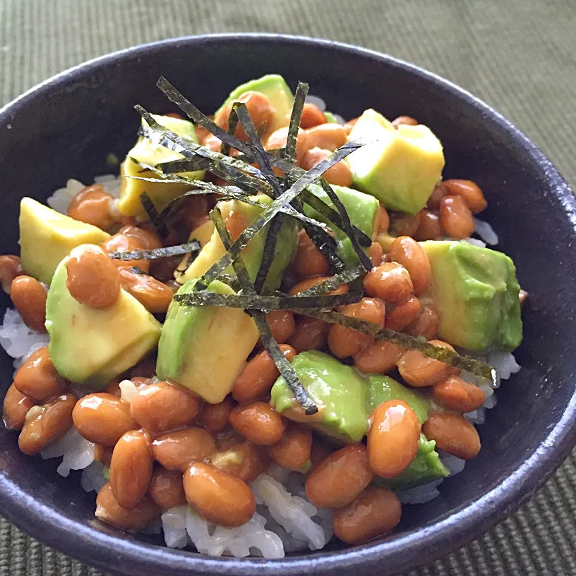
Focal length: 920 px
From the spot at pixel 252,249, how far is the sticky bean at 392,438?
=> Roughly 4.0 centimetres.
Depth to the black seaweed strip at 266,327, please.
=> Roughly 15.4 centimetres.
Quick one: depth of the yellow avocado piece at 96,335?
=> Roughly 15.6 centimetres.
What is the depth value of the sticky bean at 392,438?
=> Roughly 14.5 centimetres.
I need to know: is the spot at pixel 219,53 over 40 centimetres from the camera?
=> No.
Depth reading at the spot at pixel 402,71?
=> Roughly 20.6 centimetres.
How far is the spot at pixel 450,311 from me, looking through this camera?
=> Roughly 16.7 centimetres.
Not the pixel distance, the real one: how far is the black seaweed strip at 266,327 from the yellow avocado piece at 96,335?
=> Roughly 2.9 centimetres.
